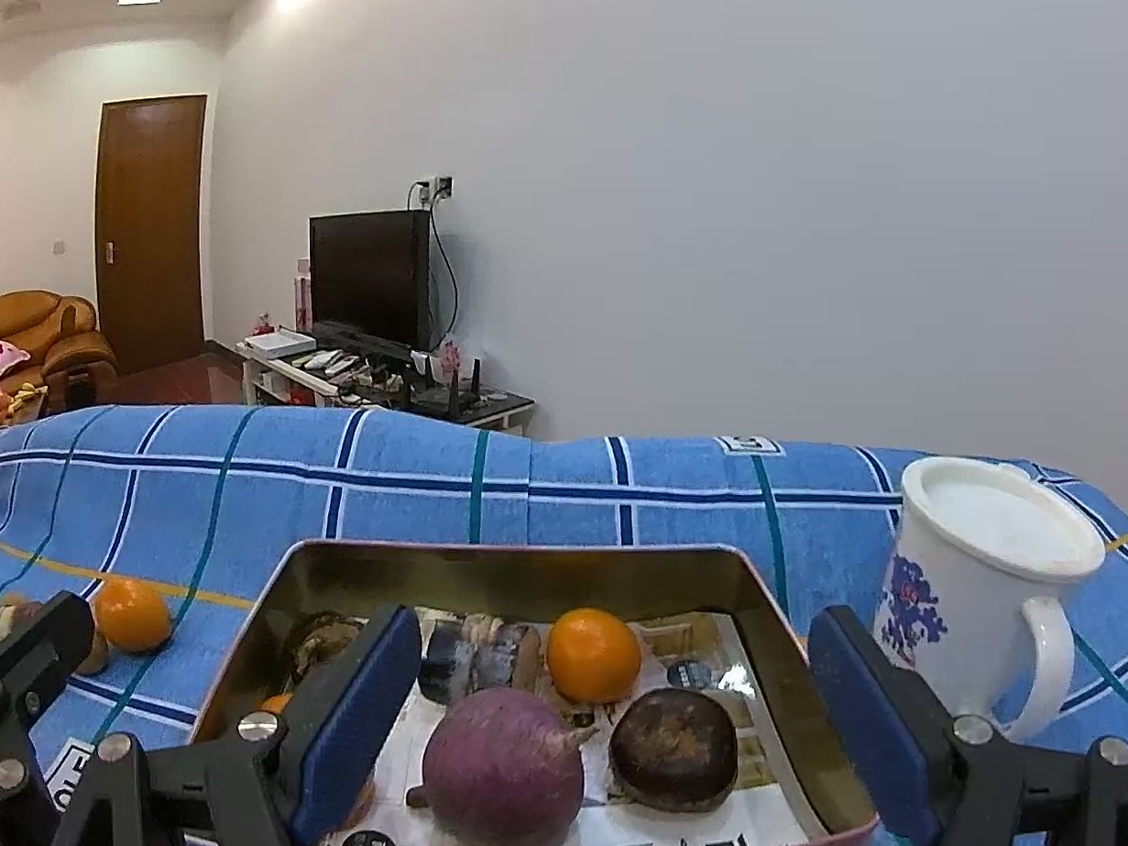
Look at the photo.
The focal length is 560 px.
The orange at pixel (593, 656) and the blue checked cloth at pixel (191, 499) sit about 9.9 inches from each other.
The true width of the orange at pixel (593, 656) is 1.4 inches.
Comparing the orange at pixel (593, 656) with the blue checked cloth at pixel (191, 499), the object at greater depth is the blue checked cloth.
